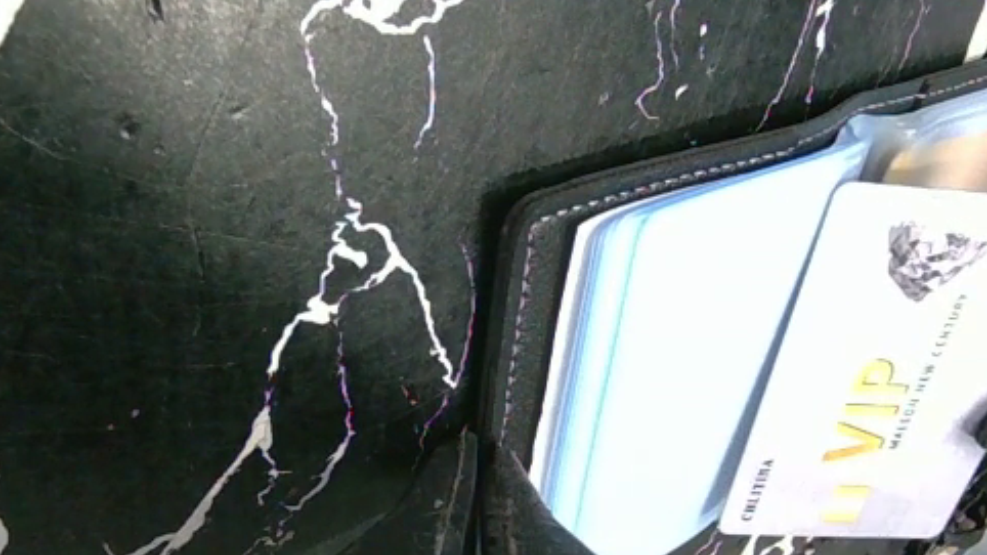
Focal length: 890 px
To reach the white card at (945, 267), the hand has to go right.
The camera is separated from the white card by 163 mm.
